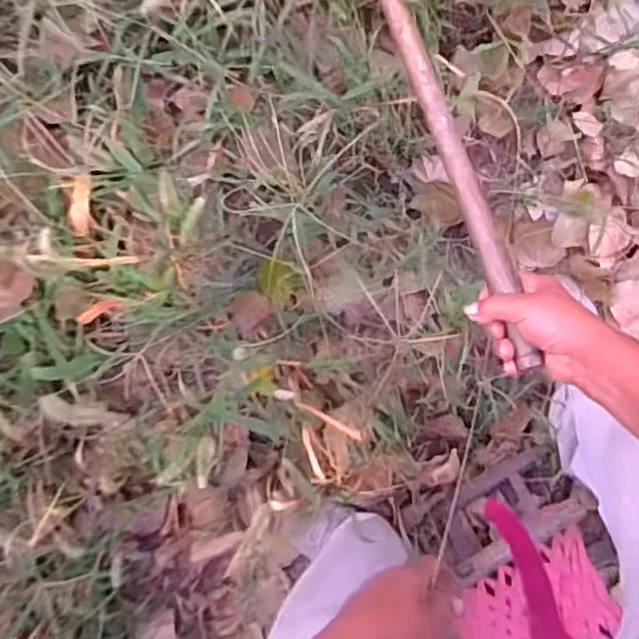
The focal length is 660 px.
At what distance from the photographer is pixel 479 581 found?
3.055ft

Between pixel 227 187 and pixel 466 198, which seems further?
pixel 227 187

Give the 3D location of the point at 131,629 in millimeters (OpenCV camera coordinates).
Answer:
(-279, 467, 1127)

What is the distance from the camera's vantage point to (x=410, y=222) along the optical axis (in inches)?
37.95

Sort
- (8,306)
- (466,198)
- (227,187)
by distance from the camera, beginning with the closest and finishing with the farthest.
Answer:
(466,198) < (227,187) < (8,306)

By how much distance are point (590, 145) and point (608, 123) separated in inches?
1.77

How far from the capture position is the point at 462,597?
92.8cm

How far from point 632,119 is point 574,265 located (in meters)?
0.24

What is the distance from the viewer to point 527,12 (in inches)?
36.70

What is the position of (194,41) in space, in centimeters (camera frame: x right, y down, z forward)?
(-14.7, -33.1, 77.0)

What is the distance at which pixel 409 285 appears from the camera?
96.9 cm

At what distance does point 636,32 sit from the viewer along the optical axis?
0.89m

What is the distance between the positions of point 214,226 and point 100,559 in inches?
22.48

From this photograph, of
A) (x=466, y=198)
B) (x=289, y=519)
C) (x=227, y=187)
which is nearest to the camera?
(x=466, y=198)

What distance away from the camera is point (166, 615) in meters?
1.16

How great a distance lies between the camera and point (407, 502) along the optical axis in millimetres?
1064

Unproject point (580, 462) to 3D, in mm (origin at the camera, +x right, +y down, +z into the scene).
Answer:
(318, 172, 793)

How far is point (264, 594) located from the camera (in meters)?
1.15

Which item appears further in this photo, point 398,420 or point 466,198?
point 398,420

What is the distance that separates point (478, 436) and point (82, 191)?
2.347ft

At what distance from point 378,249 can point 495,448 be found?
0.38 m

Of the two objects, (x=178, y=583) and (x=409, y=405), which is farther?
(x=178, y=583)

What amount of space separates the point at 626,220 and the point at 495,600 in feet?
1.93
